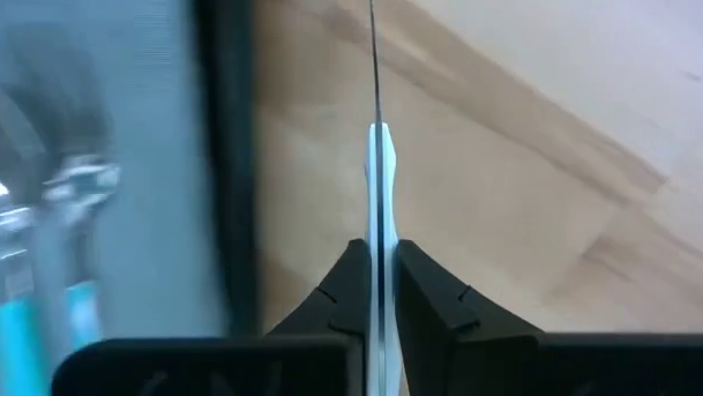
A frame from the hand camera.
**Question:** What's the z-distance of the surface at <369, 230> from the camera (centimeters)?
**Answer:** It's 13 cm away.

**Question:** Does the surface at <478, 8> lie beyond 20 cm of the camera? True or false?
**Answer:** False.

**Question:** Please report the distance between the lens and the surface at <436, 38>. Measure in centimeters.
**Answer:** The surface at <436, 38> sits about 12 cm away.

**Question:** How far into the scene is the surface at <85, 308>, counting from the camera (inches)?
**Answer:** Its depth is about 6 in.

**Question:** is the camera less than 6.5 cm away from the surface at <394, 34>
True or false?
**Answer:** False.

